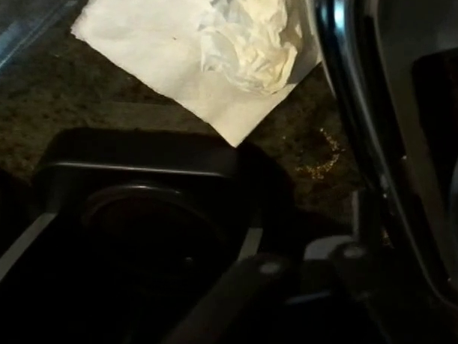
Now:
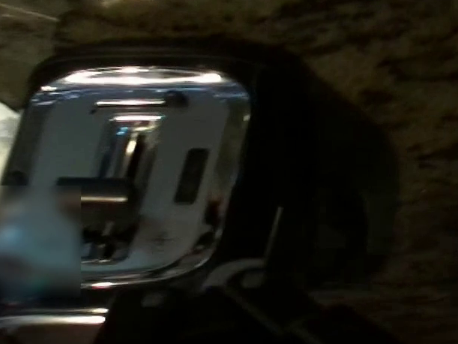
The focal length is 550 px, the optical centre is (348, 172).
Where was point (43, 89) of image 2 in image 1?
out of view
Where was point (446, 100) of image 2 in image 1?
out of view
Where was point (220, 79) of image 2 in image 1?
out of view
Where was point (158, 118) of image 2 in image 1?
out of view
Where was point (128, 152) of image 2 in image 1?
out of view
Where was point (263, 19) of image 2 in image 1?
out of view
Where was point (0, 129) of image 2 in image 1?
out of view
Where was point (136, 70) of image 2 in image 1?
out of view
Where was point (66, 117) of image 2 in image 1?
out of view
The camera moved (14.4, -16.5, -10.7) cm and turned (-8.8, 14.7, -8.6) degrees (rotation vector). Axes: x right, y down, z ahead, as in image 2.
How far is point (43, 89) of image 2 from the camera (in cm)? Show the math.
Match in image 1: out of view, so can't triangulate
Estimated depth ≈ 33.0 cm
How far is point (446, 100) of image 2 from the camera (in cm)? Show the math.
Match in image 1: out of view, so can't triangulate
Estimated depth ≈ 40.3 cm
